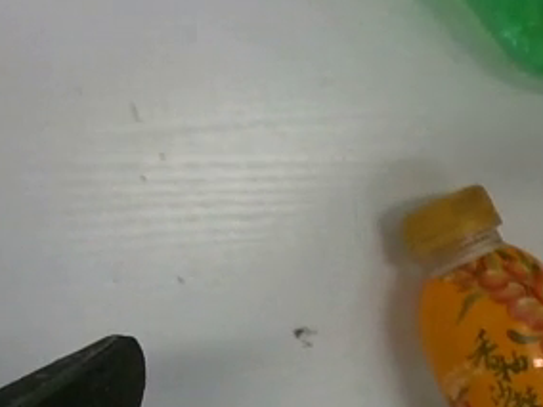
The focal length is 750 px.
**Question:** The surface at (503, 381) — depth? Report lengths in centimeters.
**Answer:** 26 centimeters or so.

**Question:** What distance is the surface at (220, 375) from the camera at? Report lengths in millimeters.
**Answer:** Somewhere near 294 millimeters.

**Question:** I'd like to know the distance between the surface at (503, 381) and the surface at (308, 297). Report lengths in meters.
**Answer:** I'd say 0.09 meters.

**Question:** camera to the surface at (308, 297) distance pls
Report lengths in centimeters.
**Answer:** It's 31 centimeters away.

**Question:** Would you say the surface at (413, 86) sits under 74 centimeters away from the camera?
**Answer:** Yes

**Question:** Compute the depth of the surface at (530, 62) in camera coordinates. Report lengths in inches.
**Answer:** Somewhere near 13 inches.

